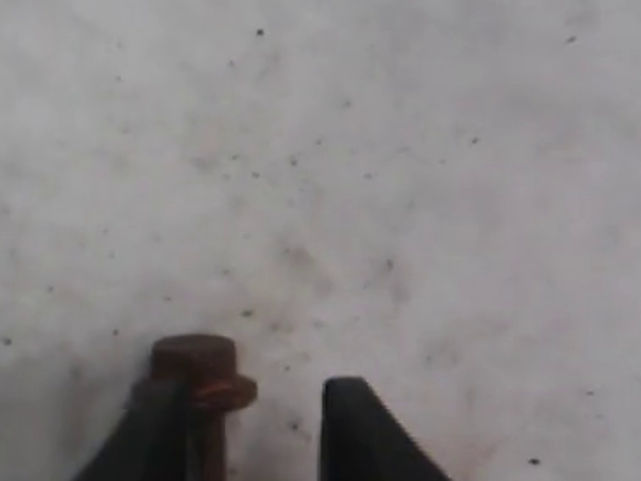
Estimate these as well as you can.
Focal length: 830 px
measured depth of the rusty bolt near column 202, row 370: 13.6 cm
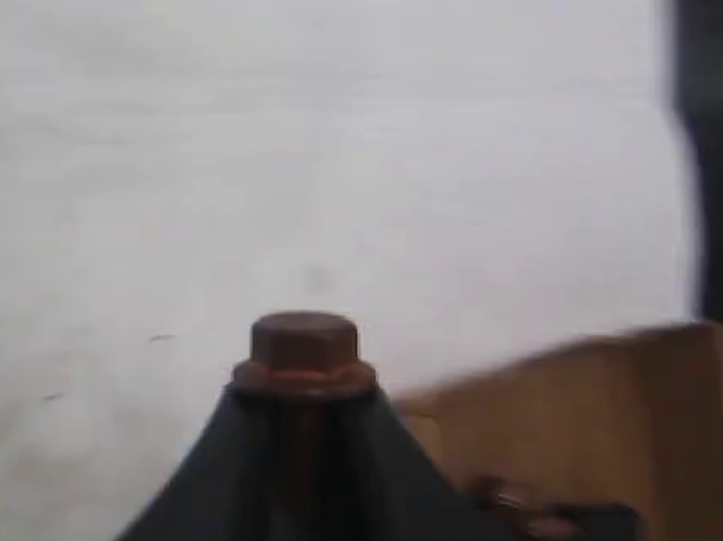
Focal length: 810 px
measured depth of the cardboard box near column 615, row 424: 35.9 cm
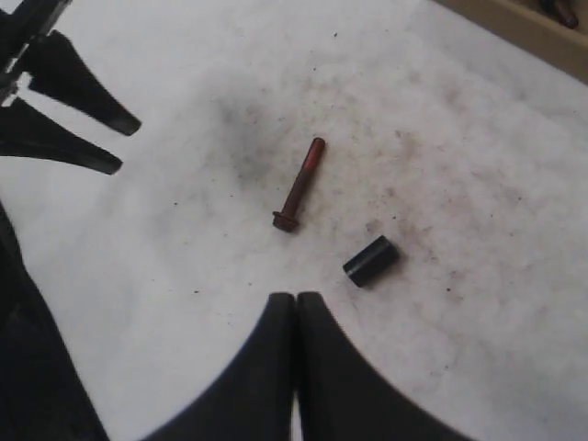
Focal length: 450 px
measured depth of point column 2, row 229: 45.5 cm
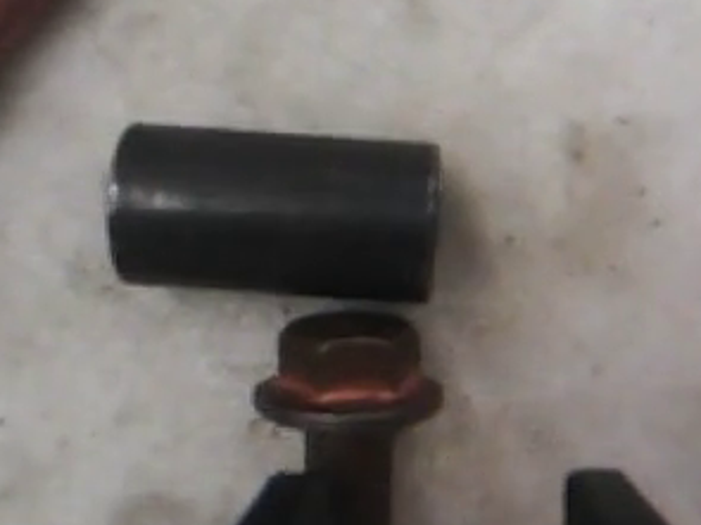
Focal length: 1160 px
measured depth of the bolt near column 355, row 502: 12.5 cm
